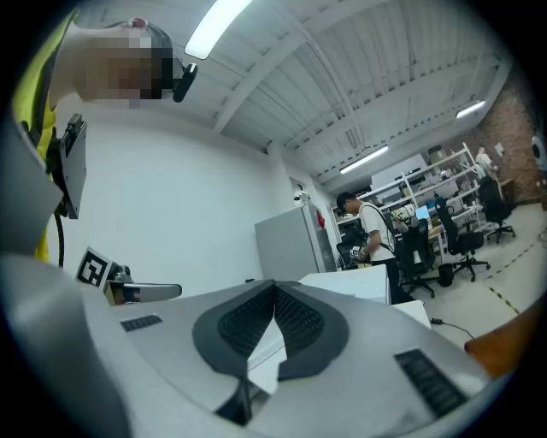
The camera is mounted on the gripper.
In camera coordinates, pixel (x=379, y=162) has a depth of 2.79 meters.
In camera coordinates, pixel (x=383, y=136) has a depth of 2.14 meters.
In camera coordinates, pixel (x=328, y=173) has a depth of 3.46 meters.
